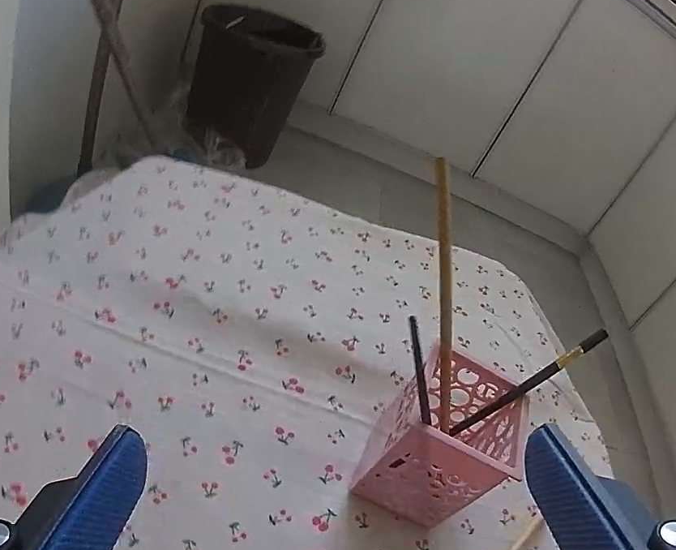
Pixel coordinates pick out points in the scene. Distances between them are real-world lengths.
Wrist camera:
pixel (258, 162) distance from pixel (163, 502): 881 millimetres
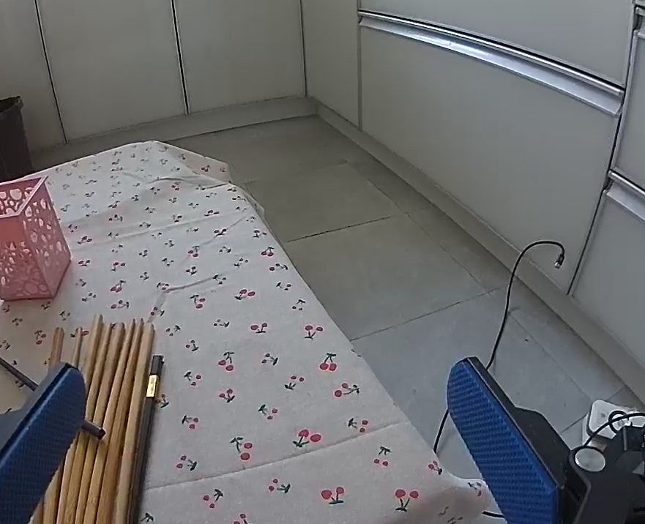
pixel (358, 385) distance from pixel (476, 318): 484 millimetres
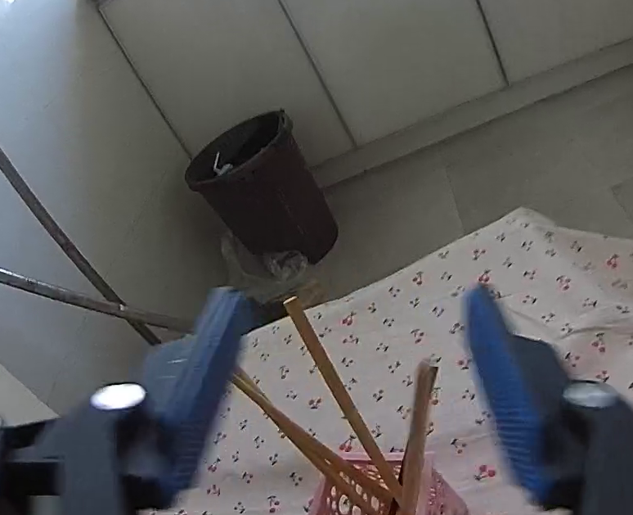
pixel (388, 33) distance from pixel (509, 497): 977 millimetres
